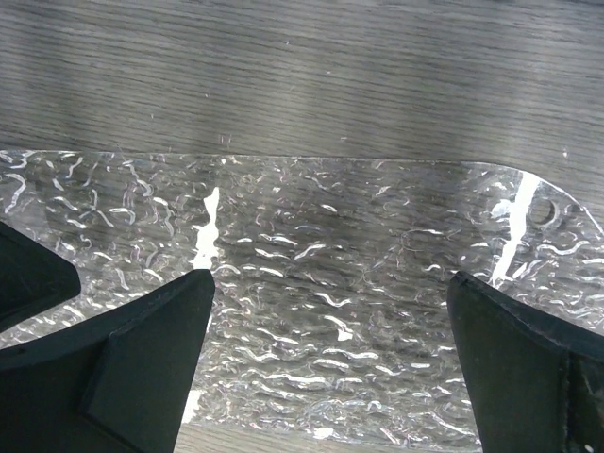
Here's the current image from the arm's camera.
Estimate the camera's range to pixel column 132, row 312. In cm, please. 10.5 cm
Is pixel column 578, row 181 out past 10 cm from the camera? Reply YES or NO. YES
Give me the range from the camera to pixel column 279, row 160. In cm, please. 15.5 cm
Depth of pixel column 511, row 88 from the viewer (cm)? 13.3 cm
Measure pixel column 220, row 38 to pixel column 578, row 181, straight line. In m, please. 0.137 m
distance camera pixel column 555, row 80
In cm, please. 13.0 cm
